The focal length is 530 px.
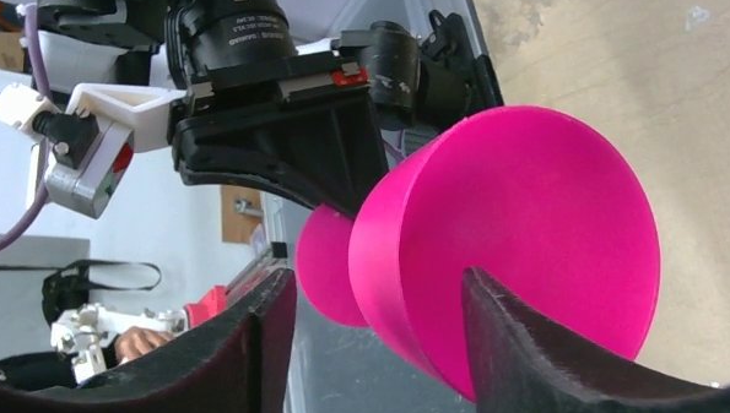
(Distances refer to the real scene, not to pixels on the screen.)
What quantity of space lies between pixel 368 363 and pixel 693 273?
422 mm

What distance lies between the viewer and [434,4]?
0.627 metres

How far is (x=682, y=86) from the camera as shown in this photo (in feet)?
1.218

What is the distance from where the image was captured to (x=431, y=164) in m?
0.147

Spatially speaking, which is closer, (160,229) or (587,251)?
(587,251)

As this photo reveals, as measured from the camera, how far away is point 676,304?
14.20 inches

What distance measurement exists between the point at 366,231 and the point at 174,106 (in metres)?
0.129

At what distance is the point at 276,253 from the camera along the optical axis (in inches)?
36.34

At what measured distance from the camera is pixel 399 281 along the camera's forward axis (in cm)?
14.5

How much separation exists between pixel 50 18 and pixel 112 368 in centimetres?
88.9

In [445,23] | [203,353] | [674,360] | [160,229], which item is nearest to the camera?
[203,353]

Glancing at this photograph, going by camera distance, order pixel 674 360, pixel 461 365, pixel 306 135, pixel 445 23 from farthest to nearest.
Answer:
pixel 445 23, pixel 674 360, pixel 306 135, pixel 461 365

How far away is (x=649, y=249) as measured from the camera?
156mm

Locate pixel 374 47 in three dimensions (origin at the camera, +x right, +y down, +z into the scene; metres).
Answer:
(0.009, -0.140, 0.472)

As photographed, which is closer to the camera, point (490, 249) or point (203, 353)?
point (203, 353)

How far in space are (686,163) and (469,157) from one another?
290 millimetres

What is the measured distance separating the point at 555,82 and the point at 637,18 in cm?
8.4

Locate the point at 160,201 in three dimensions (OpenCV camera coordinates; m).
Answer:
(-1.068, -0.024, 2.820)

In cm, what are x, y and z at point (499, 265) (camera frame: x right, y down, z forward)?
(4.1, 1.8, 15.9)

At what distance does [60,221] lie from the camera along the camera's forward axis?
2555mm

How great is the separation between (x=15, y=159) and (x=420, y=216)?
2.927 meters

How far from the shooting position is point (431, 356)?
5.58 inches

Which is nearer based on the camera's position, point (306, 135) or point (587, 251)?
point (587, 251)
